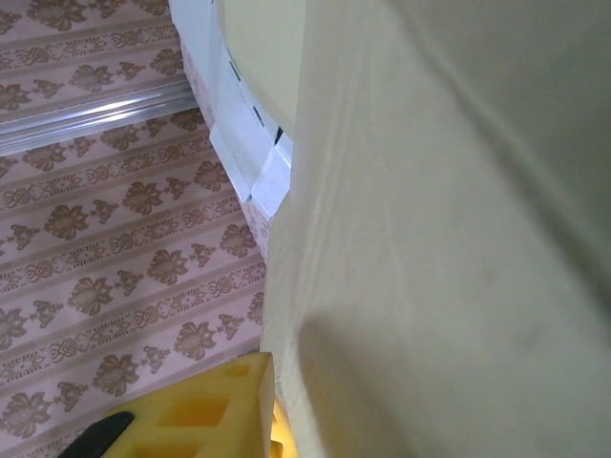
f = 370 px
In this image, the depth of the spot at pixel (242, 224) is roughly 28.7 inches.
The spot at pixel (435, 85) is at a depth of 4.7 inches.
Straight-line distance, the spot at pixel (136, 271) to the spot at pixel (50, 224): 6.8 inches.
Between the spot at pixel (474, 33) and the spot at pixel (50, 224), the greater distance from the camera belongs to the spot at pixel (50, 224).
